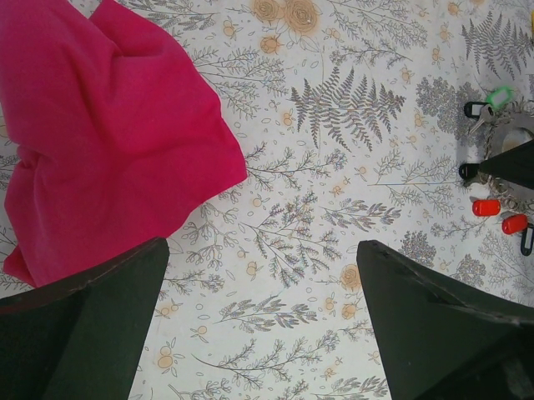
Quick sanity check: is the magenta cloth at x=100, y=126 closer than 5 in to the end effector tips?
=> No
